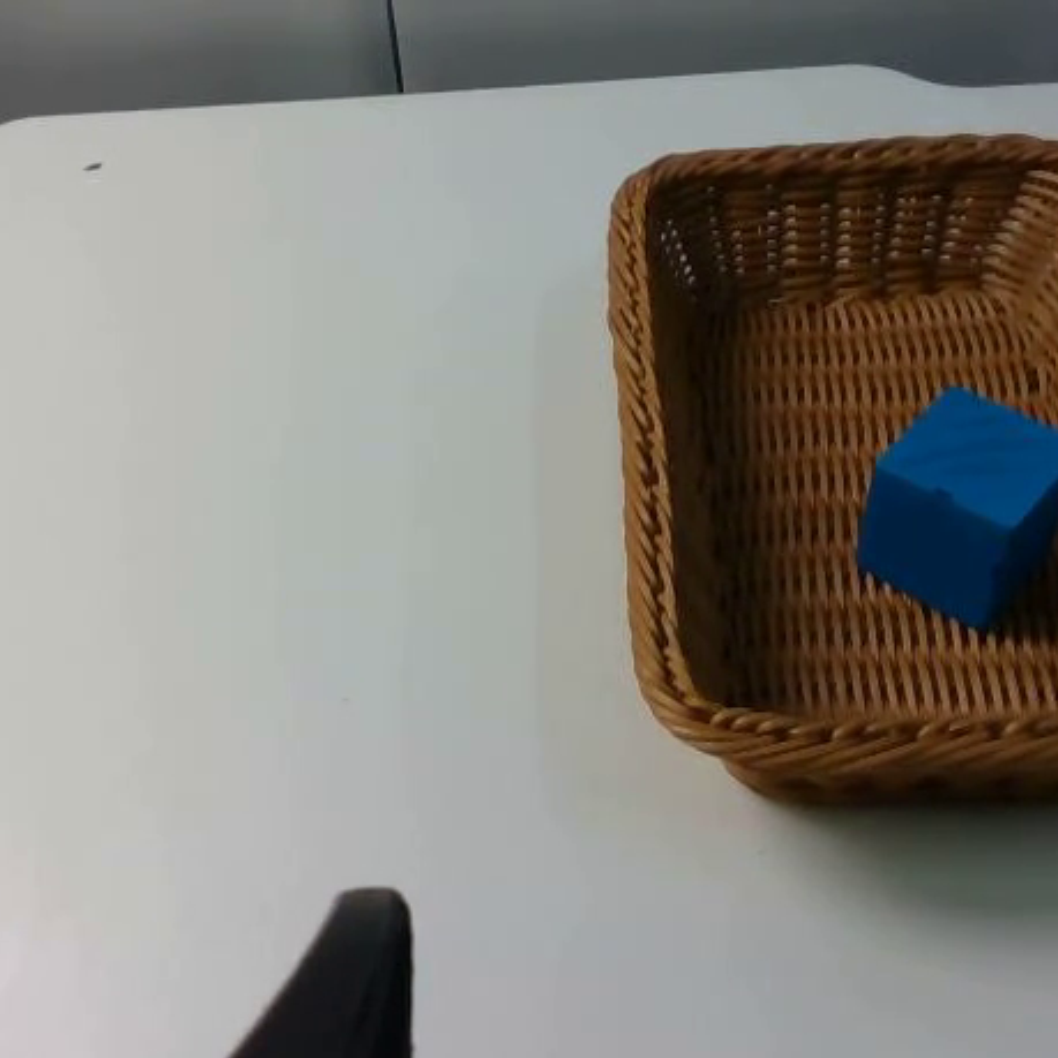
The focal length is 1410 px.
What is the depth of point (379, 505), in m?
0.576
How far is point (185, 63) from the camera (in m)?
0.860
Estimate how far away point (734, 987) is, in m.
0.425
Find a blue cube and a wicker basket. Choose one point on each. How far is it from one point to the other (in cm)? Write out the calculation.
Blue cube: at (964, 508), depth ≈ 45.9 cm
Wicker basket: at (805, 289), depth ≈ 62.0 cm
Offset in the image plane ≈ 10.5 cm
Depth offset = 62.0 − 45.9 = 16.1 cm
Straight-line distance = √(offset in the image plane² + depth offset²) = √(10.5² + 16.1²) = 19.2 cm
